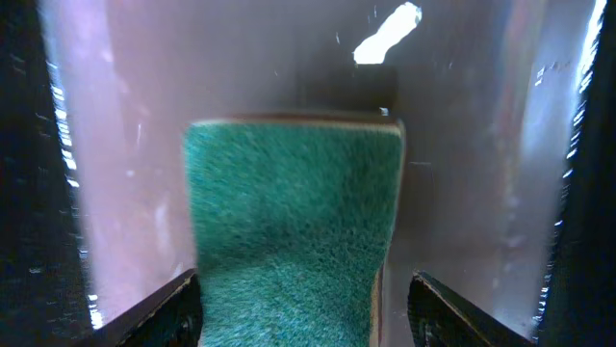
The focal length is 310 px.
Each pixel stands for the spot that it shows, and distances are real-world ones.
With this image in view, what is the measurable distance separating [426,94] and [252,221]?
6.4 centimetres

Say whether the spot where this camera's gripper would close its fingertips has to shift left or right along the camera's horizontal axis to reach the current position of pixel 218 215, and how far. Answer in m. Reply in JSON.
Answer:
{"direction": "left", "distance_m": 0.022}

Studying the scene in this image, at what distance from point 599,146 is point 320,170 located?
8.1 cm

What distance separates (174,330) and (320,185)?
2.00 inches

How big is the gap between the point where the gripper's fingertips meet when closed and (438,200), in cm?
5.2

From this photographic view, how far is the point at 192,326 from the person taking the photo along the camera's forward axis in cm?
8.6

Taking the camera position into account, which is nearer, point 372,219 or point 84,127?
point 372,219

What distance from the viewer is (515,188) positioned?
0.324 feet

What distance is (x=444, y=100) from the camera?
96mm

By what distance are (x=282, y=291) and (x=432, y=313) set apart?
0.128ft

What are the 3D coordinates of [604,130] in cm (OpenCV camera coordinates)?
(8.3, -1.2, 8.6)

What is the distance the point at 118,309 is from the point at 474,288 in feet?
0.456

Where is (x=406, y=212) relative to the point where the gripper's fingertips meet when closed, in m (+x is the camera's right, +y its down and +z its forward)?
(0.034, -0.021, 0.010)

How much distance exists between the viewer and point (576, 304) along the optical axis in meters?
0.095

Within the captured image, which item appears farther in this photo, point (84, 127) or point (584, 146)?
point (84, 127)

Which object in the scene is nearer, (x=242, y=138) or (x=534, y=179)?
(x=242, y=138)

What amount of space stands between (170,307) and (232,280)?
0.65 inches

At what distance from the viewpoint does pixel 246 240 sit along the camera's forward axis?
8.2 cm

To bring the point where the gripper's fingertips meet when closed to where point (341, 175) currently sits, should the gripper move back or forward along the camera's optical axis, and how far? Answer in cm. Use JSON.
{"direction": "back", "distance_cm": 1.8}

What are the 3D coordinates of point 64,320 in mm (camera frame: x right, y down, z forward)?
(-92, 57, 118)

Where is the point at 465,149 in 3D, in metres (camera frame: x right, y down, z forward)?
(0.051, -0.007, 0.098)

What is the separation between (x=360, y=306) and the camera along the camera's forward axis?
0.083 metres

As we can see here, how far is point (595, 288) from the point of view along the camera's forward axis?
0.089 metres

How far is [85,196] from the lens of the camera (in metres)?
0.118

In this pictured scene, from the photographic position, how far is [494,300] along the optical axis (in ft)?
0.355
